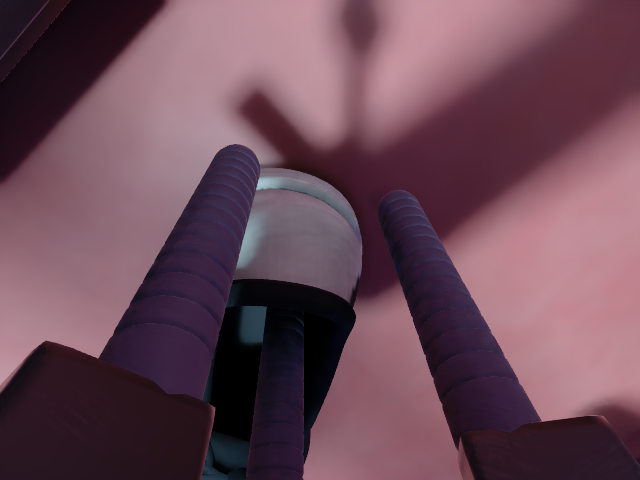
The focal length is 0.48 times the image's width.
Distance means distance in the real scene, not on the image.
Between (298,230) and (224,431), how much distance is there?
0.173 metres

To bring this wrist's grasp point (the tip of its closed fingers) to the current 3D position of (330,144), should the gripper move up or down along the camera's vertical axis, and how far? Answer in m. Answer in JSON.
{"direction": "up", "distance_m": 0.045}

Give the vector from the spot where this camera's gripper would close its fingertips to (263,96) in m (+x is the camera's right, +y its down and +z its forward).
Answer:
(-0.025, -0.067, 0.029)

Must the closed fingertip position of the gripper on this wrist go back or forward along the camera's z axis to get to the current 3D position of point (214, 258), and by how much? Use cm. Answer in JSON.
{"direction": "back", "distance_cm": 7.3}

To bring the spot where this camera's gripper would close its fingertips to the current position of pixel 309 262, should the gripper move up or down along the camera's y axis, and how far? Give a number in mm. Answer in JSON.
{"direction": "down", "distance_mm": 18}

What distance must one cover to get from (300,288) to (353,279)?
0.039 metres

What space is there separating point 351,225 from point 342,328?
2.55 inches

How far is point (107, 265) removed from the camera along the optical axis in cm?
19.2

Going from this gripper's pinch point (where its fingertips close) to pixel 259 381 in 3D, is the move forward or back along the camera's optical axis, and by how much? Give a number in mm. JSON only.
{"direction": "back", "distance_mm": 28}

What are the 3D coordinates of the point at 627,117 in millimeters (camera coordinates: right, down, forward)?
(191, -76, 199)

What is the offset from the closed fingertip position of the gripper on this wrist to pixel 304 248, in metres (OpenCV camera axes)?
(-0.001, 0.013, -0.014)

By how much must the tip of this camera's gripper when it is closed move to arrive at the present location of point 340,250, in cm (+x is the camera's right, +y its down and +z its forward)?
(1.4, 1.4, -0.2)

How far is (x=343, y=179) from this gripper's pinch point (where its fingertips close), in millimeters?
60

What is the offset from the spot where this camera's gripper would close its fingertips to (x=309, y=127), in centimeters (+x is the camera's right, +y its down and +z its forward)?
(-0.1, -5.3, 3.8)

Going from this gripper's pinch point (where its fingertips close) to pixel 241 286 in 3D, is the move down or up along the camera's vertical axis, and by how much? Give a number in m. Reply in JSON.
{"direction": "down", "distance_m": 0.025}

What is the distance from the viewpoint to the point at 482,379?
6.4 centimetres

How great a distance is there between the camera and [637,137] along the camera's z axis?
205 millimetres

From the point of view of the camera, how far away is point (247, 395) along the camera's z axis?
209mm

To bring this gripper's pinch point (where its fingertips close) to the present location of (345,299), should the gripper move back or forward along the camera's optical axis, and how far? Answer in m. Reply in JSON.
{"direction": "back", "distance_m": 0.019}

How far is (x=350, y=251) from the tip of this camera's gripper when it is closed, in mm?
24
